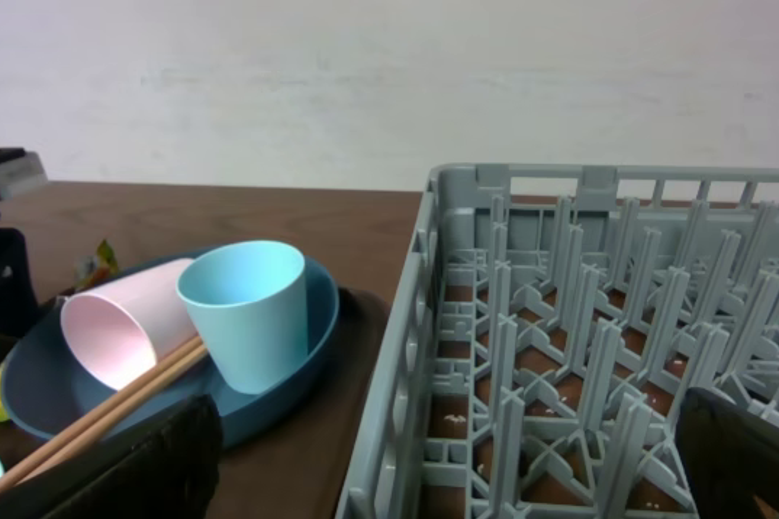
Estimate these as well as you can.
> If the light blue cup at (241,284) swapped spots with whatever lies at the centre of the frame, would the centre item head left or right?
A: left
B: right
A
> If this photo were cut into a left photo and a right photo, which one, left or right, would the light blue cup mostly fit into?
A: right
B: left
B
